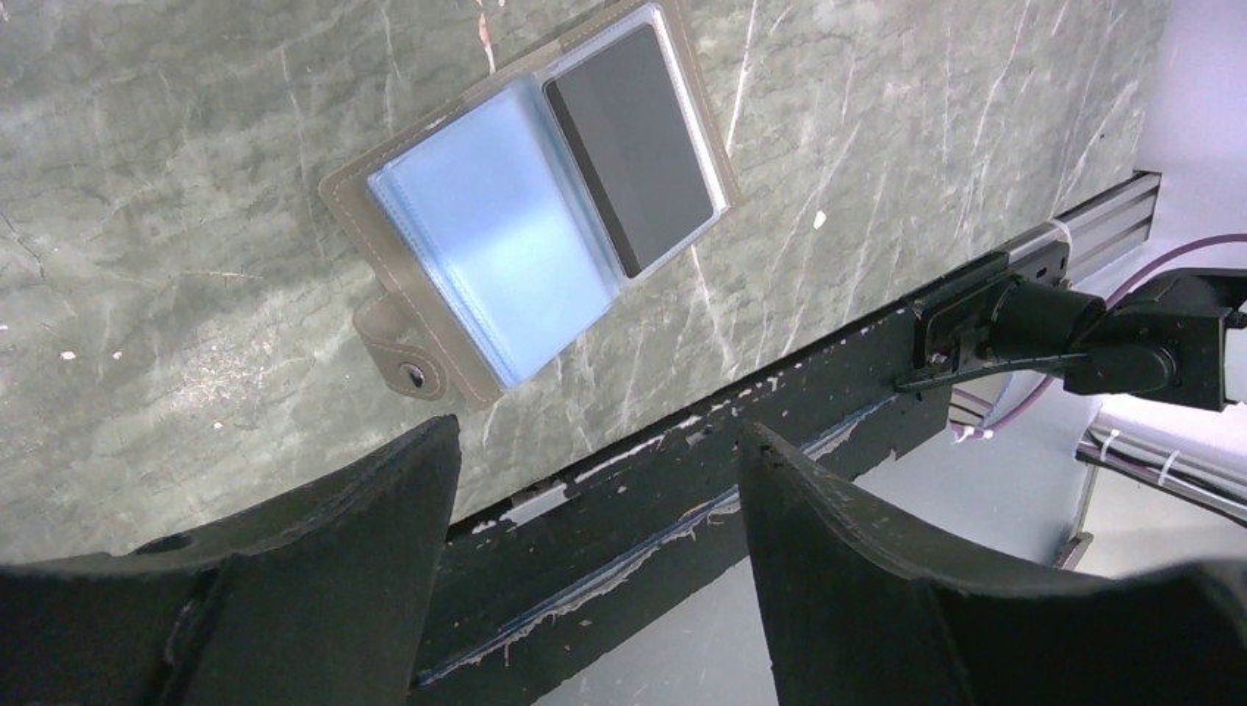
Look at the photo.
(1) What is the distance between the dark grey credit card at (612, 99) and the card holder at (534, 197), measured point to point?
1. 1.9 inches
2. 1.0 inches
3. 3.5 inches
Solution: 1. 1.9 inches
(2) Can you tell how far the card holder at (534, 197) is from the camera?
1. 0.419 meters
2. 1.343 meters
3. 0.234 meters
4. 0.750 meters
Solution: 3. 0.234 meters
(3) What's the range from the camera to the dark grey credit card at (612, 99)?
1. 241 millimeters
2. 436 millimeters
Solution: 1. 241 millimeters
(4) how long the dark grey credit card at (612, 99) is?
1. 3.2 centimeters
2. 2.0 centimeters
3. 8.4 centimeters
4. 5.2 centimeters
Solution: 3. 8.4 centimeters
